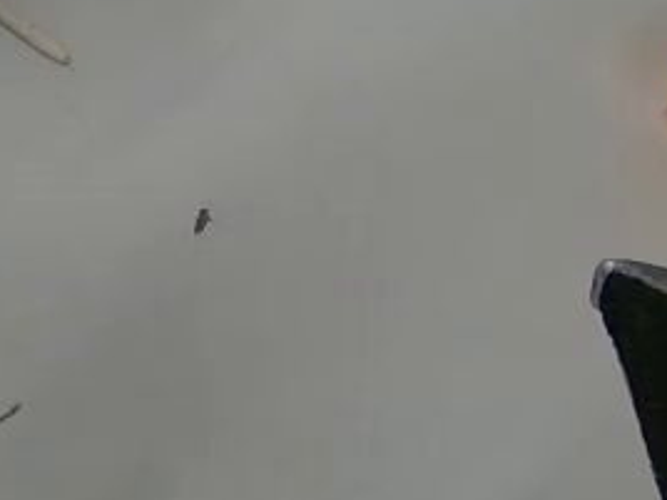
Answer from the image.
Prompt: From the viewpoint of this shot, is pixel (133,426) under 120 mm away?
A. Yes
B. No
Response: B.

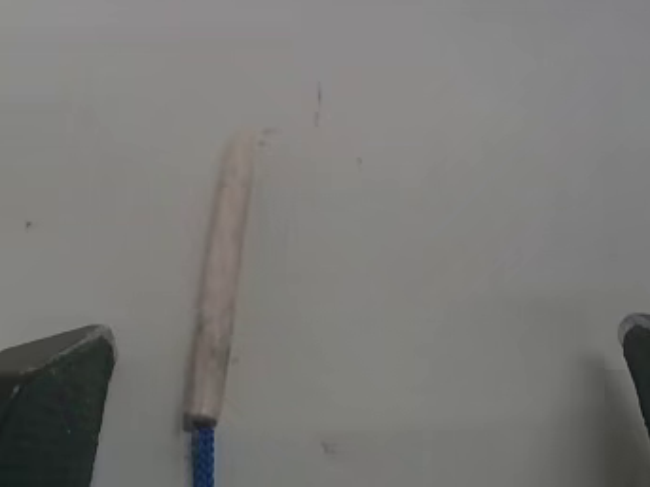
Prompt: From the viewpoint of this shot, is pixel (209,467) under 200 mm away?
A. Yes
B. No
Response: A.

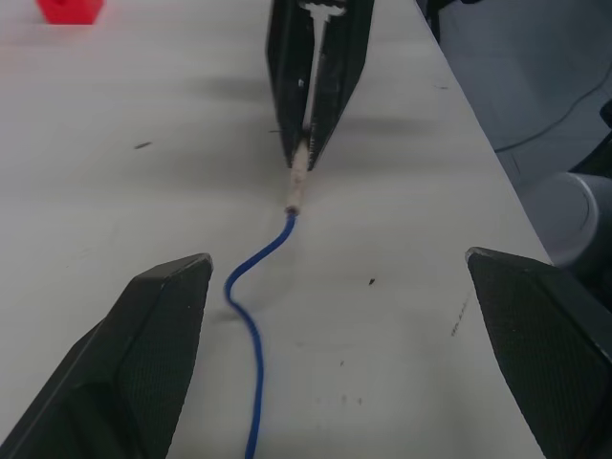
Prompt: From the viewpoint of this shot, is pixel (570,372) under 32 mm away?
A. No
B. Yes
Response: A.

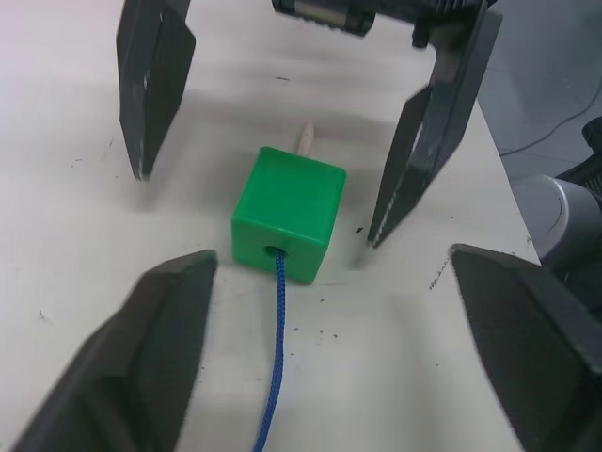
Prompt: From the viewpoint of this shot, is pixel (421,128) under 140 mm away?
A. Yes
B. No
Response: A.

